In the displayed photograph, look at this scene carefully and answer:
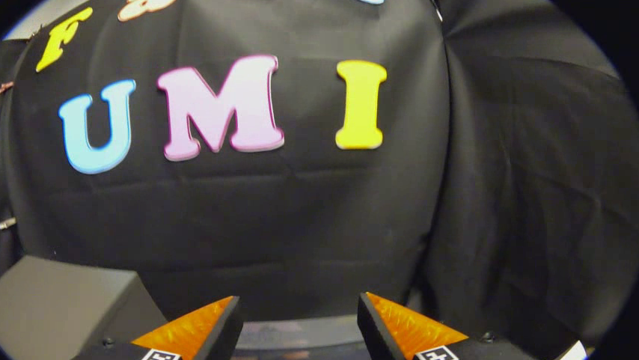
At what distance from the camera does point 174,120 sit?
59.5cm

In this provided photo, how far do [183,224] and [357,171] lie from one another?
0.570 m

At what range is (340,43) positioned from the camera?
63.6 centimetres

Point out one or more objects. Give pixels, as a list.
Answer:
- washing machine (295, 332)

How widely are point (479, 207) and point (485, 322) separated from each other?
0.484 meters

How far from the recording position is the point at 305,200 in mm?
729

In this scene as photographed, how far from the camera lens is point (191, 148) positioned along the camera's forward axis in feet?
2.052

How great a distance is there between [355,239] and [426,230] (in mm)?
297

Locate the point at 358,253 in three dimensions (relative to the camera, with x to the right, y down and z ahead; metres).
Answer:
(0.142, 0.292, 0.819)

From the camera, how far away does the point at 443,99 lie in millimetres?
729

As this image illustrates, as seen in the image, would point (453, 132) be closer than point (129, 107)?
No

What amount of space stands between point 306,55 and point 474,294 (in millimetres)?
1042

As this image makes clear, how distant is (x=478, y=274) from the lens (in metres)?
0.648

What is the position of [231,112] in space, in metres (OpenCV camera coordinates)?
(-0.238, -0.220, 0.627)

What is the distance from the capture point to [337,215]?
0.764 metres

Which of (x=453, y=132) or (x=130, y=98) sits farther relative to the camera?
(x=453, y=132)

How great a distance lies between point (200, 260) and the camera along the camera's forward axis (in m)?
0.701

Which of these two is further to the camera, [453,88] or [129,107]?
[453,88]
